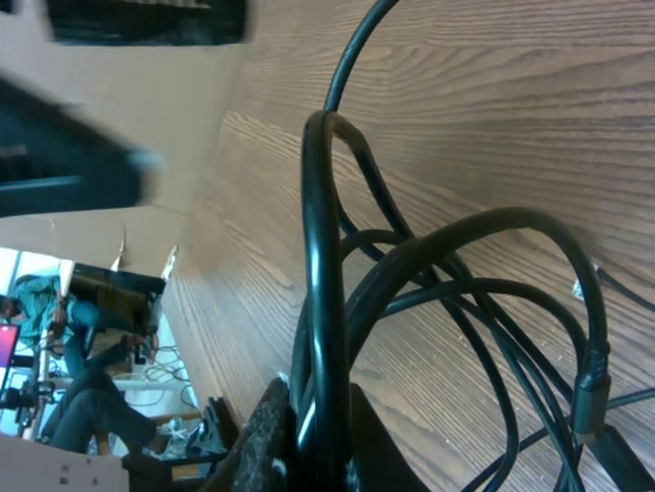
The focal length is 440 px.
Prompt: What's the z-distance of point (138, 294) from the camera?
a) 3589mm b) 1677mm c) 7679mm
Response: a

Prompt: Estimate how far from the lens point (64, 79) is.
a) 744mm b) 2213mm c) 1283mm
Response: a

Prompt: For point (172, 254) and point (636, 163), whose distance to the camera is larger?
a) point (172, 254) b) point (636, 163)
Response: a

